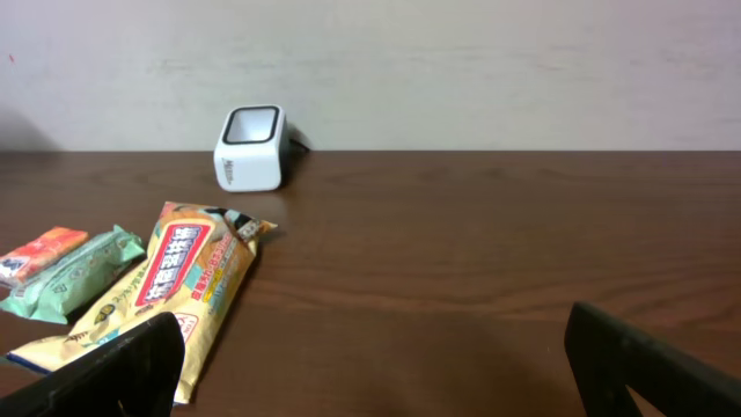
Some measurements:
> If the gripper shifted slightly right, as seen from its camera, would its distance to the orange-printed packet near (27, 261) become larger or smaller? Answer in JSON.
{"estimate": "larger"}
> For the longest reach from an image edge to the small green packet near (65, 285), should the arm enter from the right or left edge? Answer in JSON.
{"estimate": "right"}
